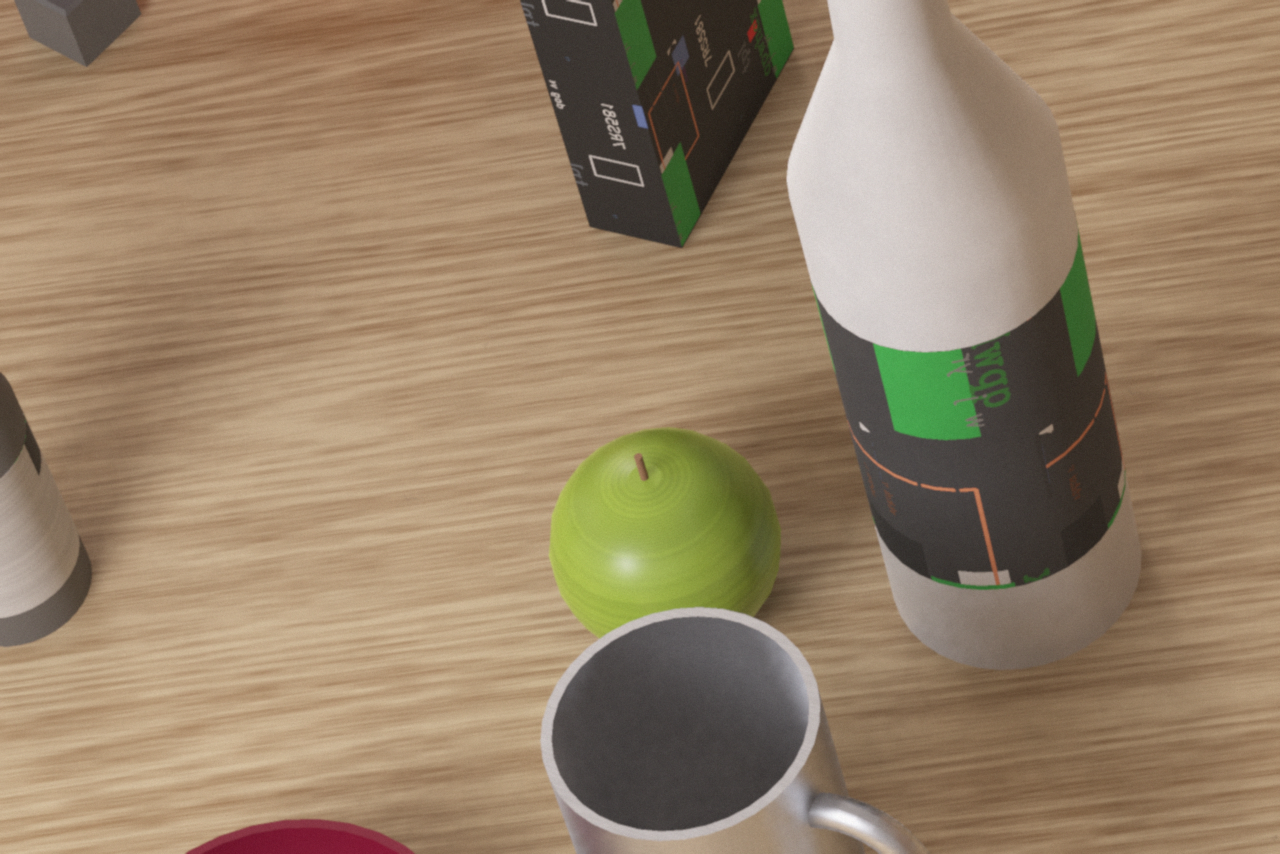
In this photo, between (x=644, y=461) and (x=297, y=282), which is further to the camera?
(x=297, y=282)

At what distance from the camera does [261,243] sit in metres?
1.692

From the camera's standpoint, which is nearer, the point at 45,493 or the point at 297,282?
the point at 45,493

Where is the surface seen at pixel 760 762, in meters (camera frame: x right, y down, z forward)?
(0.034, 0.096, 1.466)

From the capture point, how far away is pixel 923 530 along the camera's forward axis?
4.860 feet

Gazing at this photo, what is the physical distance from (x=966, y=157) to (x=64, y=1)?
1.545 ft

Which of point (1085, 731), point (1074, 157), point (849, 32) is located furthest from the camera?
point (1074, 157)

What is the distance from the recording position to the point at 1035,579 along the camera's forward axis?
149.3cm

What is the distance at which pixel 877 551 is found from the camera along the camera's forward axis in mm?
1562

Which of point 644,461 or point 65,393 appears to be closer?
point 644,461

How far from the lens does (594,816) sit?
1.379 meters

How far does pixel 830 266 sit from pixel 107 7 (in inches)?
17.07

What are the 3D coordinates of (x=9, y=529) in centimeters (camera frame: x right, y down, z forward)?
(-19.2, 3.1, 156.6)

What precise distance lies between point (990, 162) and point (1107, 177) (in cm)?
26.9

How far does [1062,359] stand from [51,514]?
0.337 metres

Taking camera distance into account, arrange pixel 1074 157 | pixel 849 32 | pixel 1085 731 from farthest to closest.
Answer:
pixel 1074 157
pixel 1085 731
pixel 849 32

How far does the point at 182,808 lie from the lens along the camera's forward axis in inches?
61.12

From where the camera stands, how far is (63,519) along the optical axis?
1591mm

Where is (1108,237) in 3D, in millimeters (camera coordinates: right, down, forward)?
(148, -60, 1623)

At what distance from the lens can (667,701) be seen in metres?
1.443

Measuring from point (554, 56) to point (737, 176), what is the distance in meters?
0.097

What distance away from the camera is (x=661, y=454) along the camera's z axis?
59.86 inches

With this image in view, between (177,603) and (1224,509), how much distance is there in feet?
1.073
